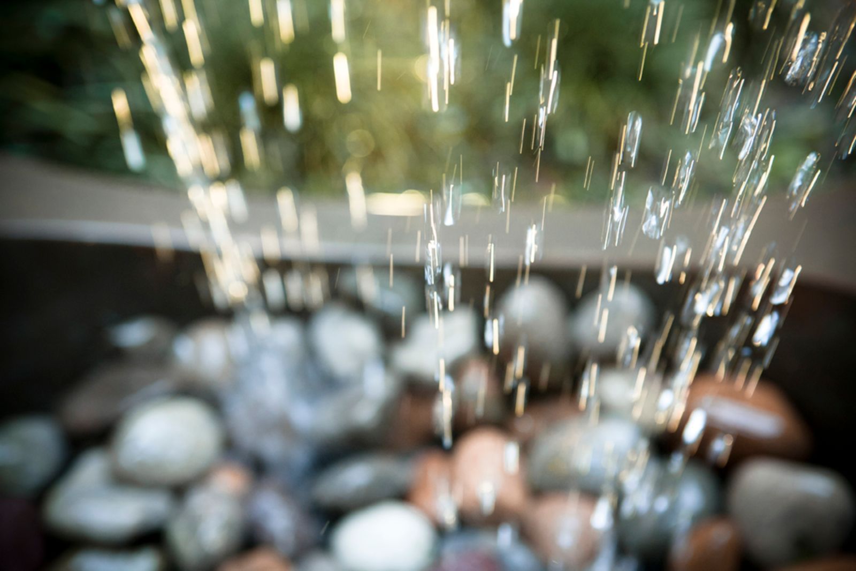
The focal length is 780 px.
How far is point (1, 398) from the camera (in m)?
0.47
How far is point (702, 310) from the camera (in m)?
0.36
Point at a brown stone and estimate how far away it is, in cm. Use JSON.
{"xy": [749, 419], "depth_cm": 37.4}
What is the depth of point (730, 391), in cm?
37.4
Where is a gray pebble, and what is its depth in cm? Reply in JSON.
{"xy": [102, 503], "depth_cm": 39.9}
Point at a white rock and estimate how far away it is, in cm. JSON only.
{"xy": [167, 442], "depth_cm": 42.2}
